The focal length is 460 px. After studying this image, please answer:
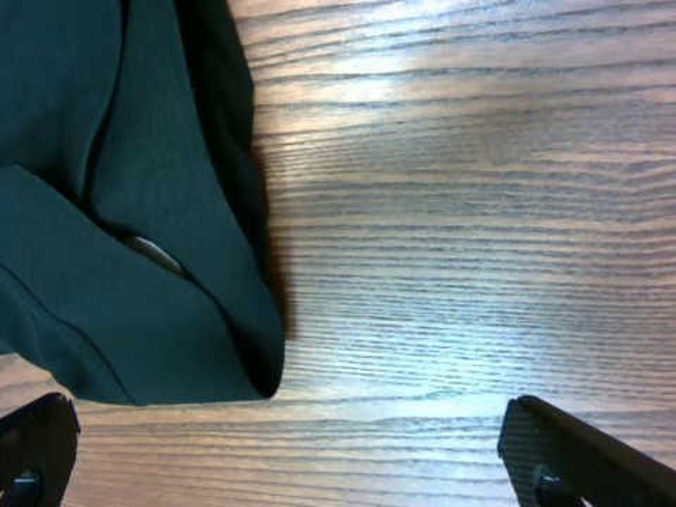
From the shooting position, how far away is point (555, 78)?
0.149m

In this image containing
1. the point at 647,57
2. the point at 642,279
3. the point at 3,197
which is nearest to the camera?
the point at 647,57

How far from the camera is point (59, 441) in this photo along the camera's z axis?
8.3cm

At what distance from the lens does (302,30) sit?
0.523ft

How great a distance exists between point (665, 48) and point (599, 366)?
0.109 metres

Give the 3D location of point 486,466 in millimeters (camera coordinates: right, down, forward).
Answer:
(65, 94, 208)

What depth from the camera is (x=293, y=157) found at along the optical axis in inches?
6.96

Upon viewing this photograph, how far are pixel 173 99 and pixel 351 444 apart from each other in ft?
0.569

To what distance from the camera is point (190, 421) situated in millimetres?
242

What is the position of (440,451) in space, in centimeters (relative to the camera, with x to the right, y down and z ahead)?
(4.5, 8.9, 21.1)

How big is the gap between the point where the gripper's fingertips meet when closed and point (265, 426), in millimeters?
148

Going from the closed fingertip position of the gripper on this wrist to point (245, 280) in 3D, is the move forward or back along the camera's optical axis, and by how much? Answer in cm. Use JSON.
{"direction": "forward", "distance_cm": 9.3}

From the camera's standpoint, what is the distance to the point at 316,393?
0.215m

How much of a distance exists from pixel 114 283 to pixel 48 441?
0.420ft

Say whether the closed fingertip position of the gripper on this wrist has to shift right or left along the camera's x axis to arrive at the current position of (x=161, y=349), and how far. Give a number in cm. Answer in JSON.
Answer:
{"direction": "left", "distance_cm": 7.1}

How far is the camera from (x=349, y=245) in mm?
184

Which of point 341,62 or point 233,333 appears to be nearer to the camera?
point 341,62

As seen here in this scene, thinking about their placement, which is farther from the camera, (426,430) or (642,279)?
(426,430)

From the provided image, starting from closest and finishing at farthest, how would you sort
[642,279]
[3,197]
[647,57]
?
[647,57] → [642,279] → [3,197]

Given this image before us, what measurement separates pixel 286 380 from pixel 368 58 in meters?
0.145

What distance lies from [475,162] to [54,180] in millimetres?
175

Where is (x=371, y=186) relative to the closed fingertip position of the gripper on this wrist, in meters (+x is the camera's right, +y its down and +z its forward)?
(0.022, -0.060, 0.080)

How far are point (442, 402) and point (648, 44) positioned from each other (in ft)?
0.476

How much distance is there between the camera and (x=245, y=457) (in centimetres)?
24.1

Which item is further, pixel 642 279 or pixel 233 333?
pixel 233 333

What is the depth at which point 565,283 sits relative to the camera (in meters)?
0.172

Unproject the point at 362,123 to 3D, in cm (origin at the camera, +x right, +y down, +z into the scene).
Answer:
(0.8, -4.7, 16.7)
